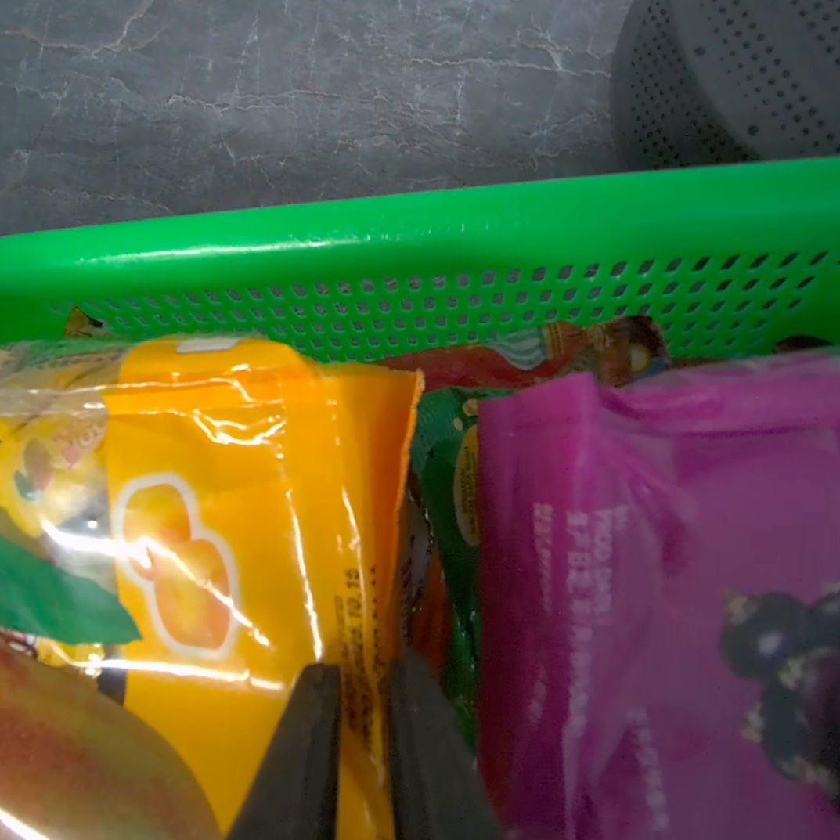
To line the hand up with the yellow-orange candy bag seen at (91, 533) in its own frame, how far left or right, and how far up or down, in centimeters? Move the gripper 5.5 centimeters to the left and 2.0 centimeters up.
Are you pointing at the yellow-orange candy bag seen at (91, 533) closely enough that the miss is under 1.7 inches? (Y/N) N
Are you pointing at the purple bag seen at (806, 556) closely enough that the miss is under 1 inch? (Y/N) N
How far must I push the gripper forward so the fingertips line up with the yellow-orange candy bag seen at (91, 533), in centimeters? Still 1.9 centimeters.
